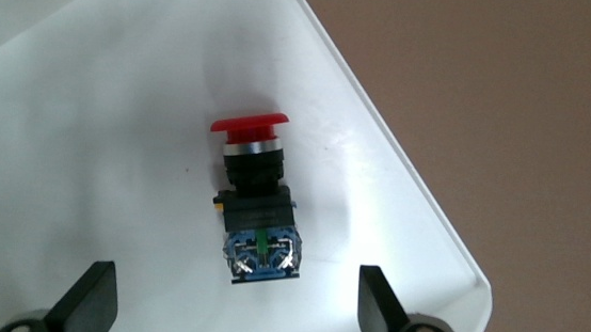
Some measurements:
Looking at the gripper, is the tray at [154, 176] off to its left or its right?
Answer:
left
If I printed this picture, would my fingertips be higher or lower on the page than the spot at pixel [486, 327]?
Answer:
higher
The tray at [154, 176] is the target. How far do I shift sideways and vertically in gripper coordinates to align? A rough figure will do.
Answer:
0.05 m to the left, 0.02 m up
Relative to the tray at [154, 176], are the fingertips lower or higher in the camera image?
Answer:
lower
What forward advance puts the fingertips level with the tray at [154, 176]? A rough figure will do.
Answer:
0.08 m
